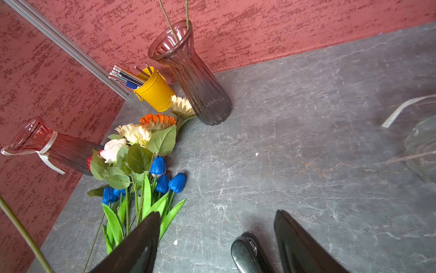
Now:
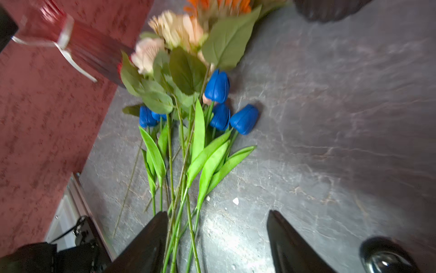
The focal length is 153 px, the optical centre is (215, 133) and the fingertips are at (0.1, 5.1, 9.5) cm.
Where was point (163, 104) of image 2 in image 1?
[122, 182]
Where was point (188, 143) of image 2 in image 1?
[140, 206]
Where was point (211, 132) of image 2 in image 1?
[157, 195]
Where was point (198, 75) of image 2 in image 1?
[147, 159]
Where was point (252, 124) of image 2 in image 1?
[182, 184]
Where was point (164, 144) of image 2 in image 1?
[122, 214]
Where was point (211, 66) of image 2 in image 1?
[155, 153]
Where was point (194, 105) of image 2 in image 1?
[144, 179]
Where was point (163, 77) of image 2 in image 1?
[123, 163]
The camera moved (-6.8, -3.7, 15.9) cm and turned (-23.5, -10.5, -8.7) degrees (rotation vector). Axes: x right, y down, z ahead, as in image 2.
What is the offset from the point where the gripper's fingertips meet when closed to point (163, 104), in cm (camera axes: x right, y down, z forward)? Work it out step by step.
Same point in image 1: (122, 182)
Lens distortion: small
Without the rotation = (122, 182) rotated by (23.5, 10.5, 8.7) degrees = (158, 105)
Disparity in x = 158 - 163 = -5 px, too small to triangulate
Estimated depth ≈ 25.7 cm
Right of the camera ≈ -8.7 cm
Down from the camera ≈ -4.5 cm
Offset = (right, down, depth) - fingertips = (-8.7, -4.5, 25.7) - (0.1, 5.1, 9.5) = (-8.8, -9.6, 16.2) cm
Is that point where the fingertips would close? no
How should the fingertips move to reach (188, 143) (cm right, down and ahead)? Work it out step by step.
Same point in image 1: (140, 206)
Lens distortion: small
Without the rotation = (140, 206) rotated by (23.5, 10.5, 8.7) degrees = (173, 128)
Disparity in x = 173 - 188 = -15 px
Pixels from centre = 173 - 215 = -42 px
Depth = (focal length × move right - pixels from centre × move ahead) / disparity = (153 × (-6.8) - (-42) × 15.9) / (-15) = (-1040.4 - (-667.8)) / (-15) = -372.6 / (-15) = 24.8 cm
Right of the camera = (x - centre x) × depth / focal length = (188 - 215) × 24.8 / 153 = -4.4 cm
Down from the camera = (y - centre y) × depth / focal length = (143 - 133) × 24.8 / 153 = 1.6 cm
Offset = (right, down, depth) - fingertips = (-4.4, 1.6, 24.8) - (0.1, 5.1, 9.5) = (-4.5, -3.5, 15.3) cm
Is that point where the fingertips would close? no
